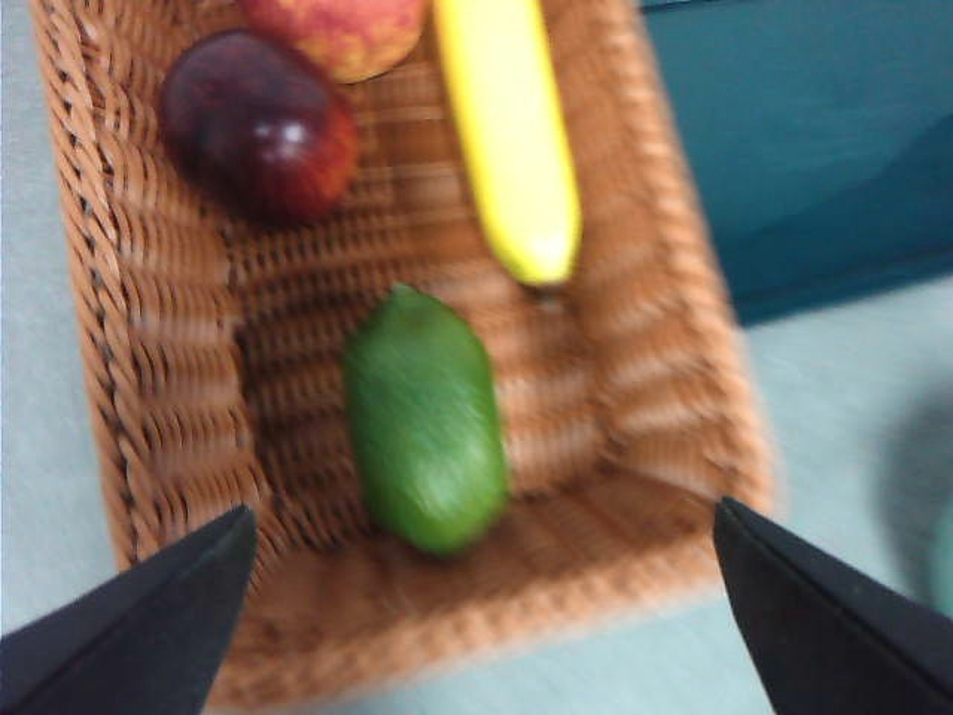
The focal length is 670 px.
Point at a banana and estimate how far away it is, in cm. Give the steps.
Location: (510, 134)
Edges: (461, 150), (566, 128)
Span in pixels = √((566 - 461)² + (150 - 128)²) = 107 px
True span ≈ 4.2 cm
Depth = focal length × true span / span in pixels = 670 × 4.2 / 107 = 26.3 cm
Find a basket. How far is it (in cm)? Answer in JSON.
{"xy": [140, 374], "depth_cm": 20.0}
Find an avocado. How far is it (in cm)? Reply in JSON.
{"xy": [426, 420], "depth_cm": 20.8}
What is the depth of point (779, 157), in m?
0.31
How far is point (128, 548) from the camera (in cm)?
18.8
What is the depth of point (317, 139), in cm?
22.1
